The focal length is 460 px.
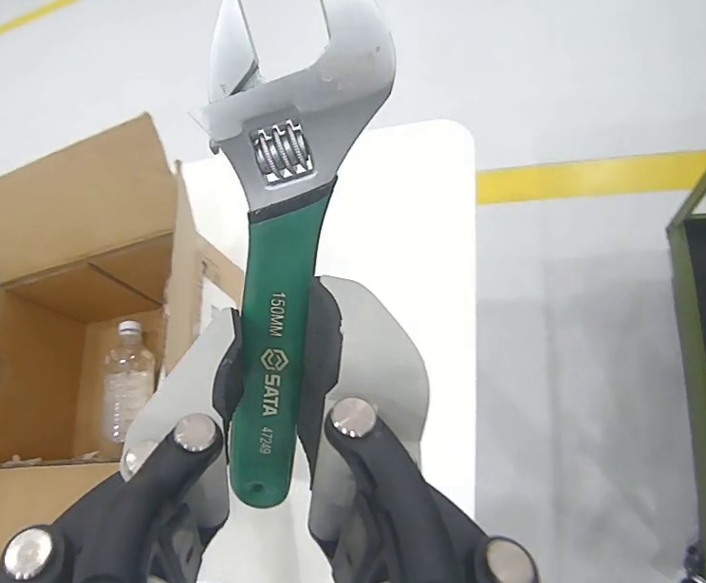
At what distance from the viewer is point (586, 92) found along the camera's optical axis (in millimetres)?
1308

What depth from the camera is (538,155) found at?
1.27 meters

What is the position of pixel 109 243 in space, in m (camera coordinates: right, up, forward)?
(-0.277, 0.055, 0.482)

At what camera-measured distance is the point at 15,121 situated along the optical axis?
2.00 m

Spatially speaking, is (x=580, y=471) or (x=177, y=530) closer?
(x=177, y=530)

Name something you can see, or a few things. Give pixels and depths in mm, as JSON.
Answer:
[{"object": "adjustable wrench", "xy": [287, 233], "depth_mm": 120}, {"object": "box", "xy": [50, 366], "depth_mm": 580}]

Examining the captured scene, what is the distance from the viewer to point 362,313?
0.11 metres

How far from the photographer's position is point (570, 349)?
1063mm

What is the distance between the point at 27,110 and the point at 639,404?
2.63 m

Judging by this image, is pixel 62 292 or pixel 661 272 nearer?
pixel 62 292

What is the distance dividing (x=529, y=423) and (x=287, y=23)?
5.227 ft

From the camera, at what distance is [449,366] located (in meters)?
0.51

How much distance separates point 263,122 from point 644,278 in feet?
3.85

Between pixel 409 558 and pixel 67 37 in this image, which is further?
pixel 67 37

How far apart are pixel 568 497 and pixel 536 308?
1.351ft

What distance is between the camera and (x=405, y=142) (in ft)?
2.06

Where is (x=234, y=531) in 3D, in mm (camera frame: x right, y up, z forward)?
(-139, -282, 502)

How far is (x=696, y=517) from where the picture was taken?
898 millimetres
